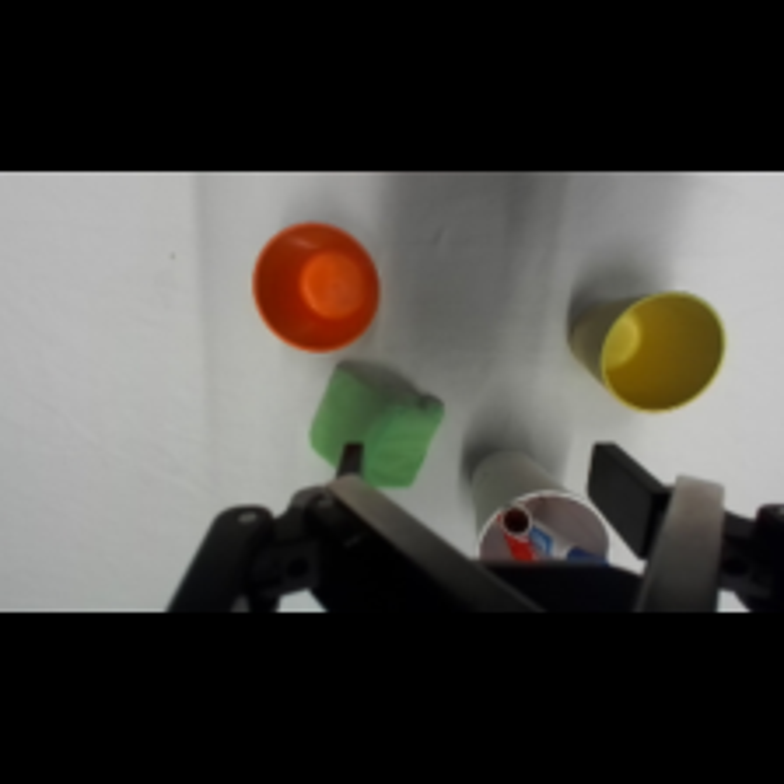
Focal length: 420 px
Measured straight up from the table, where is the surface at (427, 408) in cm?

2.1 cm

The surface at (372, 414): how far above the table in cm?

4.3 cm

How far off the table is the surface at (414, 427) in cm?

2.8 cm

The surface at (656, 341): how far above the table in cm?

2.1 cm

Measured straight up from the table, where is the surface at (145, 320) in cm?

0.0 cm

